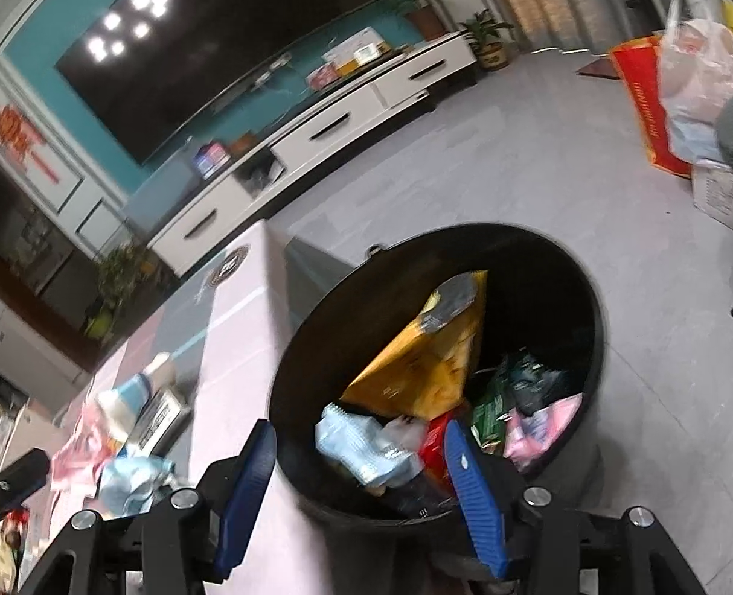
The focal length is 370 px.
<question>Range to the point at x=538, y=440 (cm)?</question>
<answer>22.9 cm</answer>
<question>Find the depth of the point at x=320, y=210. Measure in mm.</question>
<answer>1647 mm</answer>
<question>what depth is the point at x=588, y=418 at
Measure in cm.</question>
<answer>14.1 cm</answer>
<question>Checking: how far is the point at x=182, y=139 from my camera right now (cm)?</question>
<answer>181.0 cm</answer>
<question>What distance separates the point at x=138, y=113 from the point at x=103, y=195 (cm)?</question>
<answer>55.8 cm</answer>
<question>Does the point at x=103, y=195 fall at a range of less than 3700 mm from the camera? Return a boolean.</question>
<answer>True</answer>
